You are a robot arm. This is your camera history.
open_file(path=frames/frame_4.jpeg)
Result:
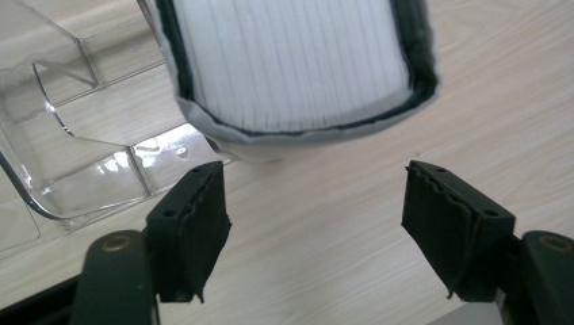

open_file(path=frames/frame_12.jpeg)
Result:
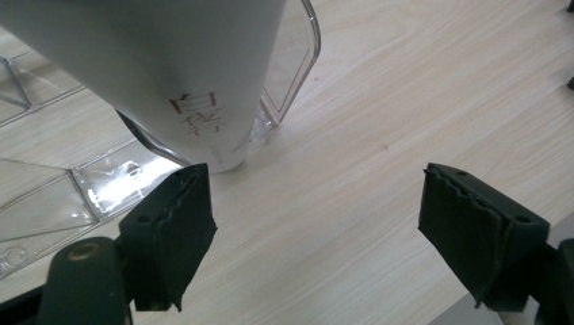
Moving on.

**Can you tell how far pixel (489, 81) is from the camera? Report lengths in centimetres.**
28.6

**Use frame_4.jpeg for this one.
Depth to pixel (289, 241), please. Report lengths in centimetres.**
26.0

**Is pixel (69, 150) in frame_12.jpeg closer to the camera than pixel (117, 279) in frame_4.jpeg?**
No

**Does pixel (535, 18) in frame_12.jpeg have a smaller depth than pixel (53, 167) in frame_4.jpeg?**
No

